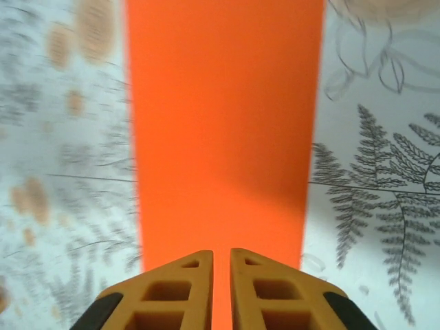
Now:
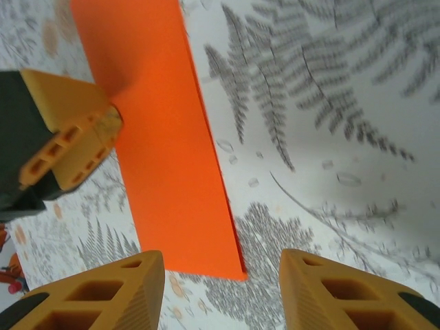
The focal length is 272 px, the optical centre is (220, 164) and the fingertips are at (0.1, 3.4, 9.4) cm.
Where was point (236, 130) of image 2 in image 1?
[336, 251]
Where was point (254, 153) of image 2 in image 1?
[357, 286]
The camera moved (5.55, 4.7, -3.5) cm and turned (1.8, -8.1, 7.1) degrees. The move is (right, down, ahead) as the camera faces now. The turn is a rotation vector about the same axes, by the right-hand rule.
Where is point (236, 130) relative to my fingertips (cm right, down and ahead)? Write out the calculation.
In image 1: (336, 251)
Lens distortion: small
With the camera's turn undone = (336, 251) rotated by (-1.8, 8.1, -7.1) degrees = (398, 249)
Shift in x = 398 - 236 = 162 px
Pixels from centre = 398 - 220 = 178 px
Depth = (focal length * move right - pixels from centre * move ahead) / shift = (272 * 5.55 - 178 * (-3.5)) / 162 = (1509.6 - (-623)) / 162 = 2132.6 / 162 = 13.2 cm
Right of the camera = (x - centre x) * depth / focal length = (236 - 220) * 13.2 / 272 = 0.8 cm
Down from the camera = (y - centre y) * depth / focal length = (130 - 164) * 13.2 / 272 = -1.6 cm
From the fingertips = (right, down, depth) - fingertips = (0.8, -1.6, 13.2) - (0.1, 3.4, 9.4) = (0.7, -5.0, 3.8) cm
Would the fingertips close on that exact spot? no
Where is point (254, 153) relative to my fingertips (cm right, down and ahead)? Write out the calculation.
In image 1: (357, 286)
Lens distortion: small
With the camera's turn undone = (357, 286) rotated by (-1.8, 8.1, -7.1) degrees = (429, 286)
Shift in x = 429 - 254 = 175 px
Pixels from centre = 429 - 220 = 209 px
Depth = (focal length * move right - pixels from centre * move ahead) / shift = (272 * 5.55 - 209 * (-3.5)) / 175 = (1509.6 - (-731.5)) / 175 = 2241.1 / 175 = 12.8 cm
Right of the camera = (x - centre x) * depth / focal length = (254 - 220) * 12.8 / 272 = 1.6 cm
Down from the camera = (y - centre y) * depth / focal length = (153 - 164) * 12.8 / 272 = -0.5 cm
From the fingertips = (right, down, depth) - fingertips = (1.6, -0.5, 12.8) - (0.1, 3.4, 9.4) = (1.5, -3.9, 3.4) cm
Would the fingertips close on that exact spot? no
